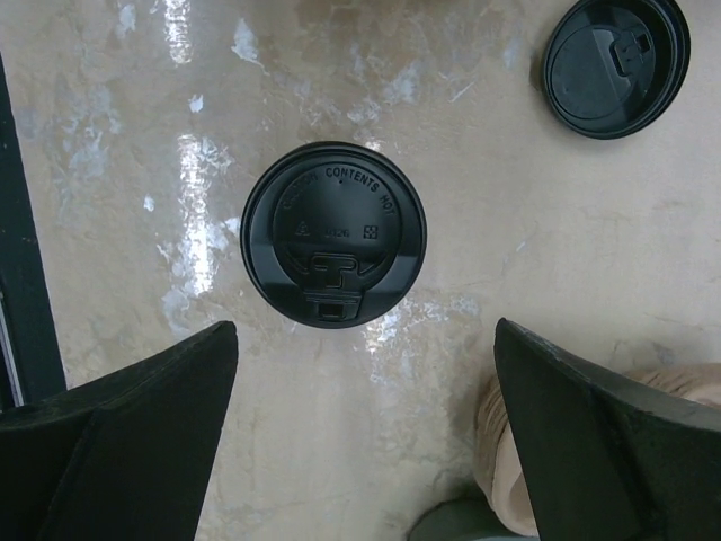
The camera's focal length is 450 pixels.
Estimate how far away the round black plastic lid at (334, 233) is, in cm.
21.2
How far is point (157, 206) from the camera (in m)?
0.285
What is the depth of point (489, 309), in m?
0.328
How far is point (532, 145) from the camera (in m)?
0.305
